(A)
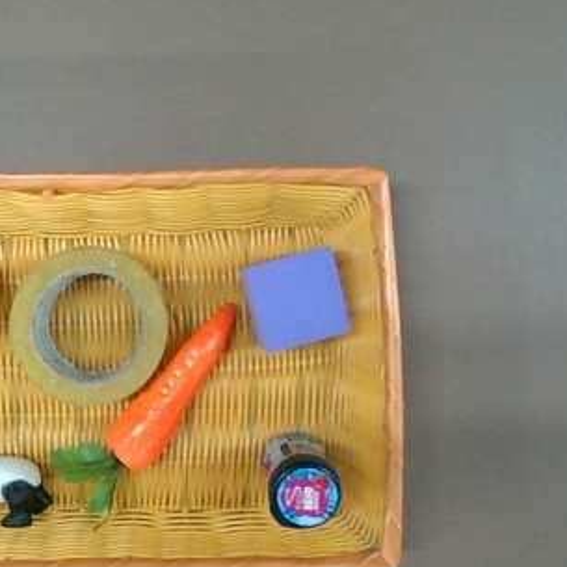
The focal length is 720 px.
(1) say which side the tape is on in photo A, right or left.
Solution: left
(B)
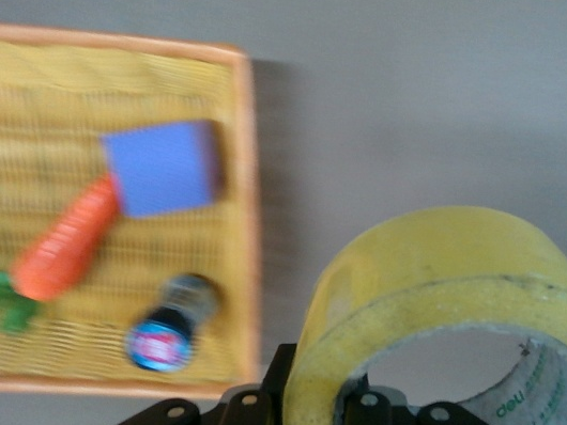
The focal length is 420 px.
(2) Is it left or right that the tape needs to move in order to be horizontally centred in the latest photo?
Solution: left
